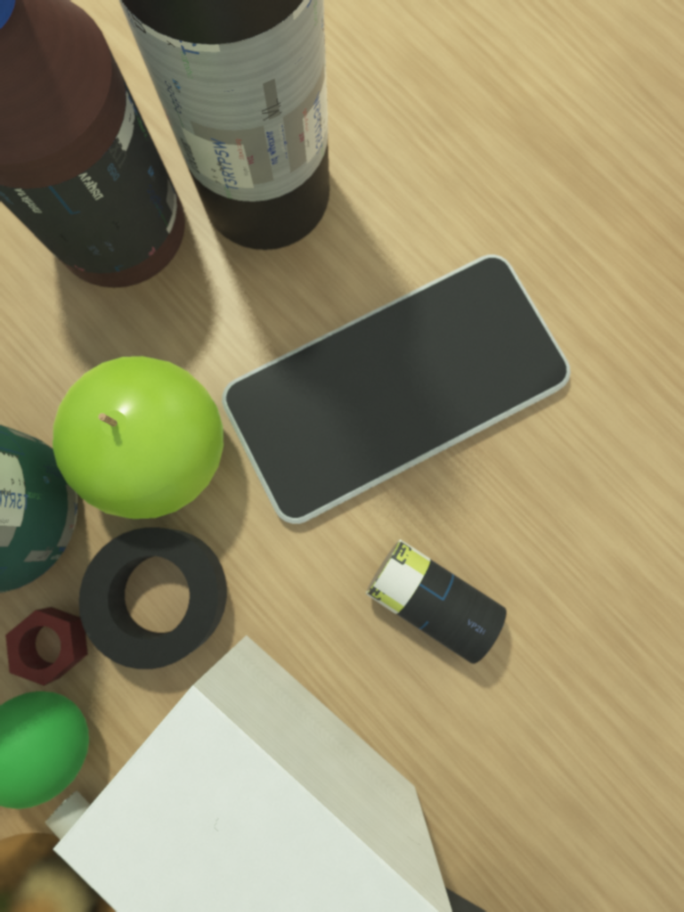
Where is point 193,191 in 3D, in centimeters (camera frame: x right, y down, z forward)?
(-6.9, -12.4, 28.2)

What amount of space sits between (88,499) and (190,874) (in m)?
0.124

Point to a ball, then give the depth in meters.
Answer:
[39, 747], 0.211 meters

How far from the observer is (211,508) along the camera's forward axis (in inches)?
10.22

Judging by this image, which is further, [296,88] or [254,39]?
[296,88]

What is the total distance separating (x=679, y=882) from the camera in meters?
0.238

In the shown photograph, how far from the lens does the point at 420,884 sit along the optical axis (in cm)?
15.9

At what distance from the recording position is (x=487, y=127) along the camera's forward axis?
0.940 feet

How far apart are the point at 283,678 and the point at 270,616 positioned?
0.027m

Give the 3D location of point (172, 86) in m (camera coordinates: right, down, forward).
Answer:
(-0.052, -0.114, 0.185)

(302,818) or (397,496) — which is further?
(397,496)

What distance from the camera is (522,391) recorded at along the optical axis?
25.9 centimetres

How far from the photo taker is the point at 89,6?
11.66 inches

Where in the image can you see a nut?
(28, 655)

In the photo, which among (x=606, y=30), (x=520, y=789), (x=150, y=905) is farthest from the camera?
(x=606, y=30)

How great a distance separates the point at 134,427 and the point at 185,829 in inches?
4.81

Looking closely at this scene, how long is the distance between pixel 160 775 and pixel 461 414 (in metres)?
0.173

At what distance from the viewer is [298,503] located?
0.826 ft

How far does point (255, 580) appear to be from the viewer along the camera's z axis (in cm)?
25.5
